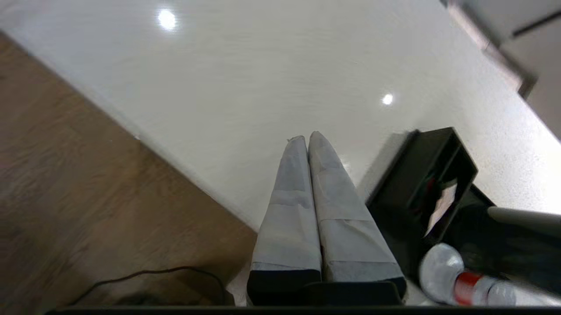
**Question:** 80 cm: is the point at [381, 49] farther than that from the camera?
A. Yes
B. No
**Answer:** B

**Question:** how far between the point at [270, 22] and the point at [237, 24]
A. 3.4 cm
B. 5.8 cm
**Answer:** B

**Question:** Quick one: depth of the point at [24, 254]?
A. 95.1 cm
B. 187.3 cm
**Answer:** A

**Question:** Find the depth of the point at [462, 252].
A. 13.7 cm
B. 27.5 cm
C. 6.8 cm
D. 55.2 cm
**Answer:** D

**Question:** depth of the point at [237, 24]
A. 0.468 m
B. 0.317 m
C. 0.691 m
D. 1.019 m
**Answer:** A

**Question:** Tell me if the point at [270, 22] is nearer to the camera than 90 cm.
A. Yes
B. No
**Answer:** A

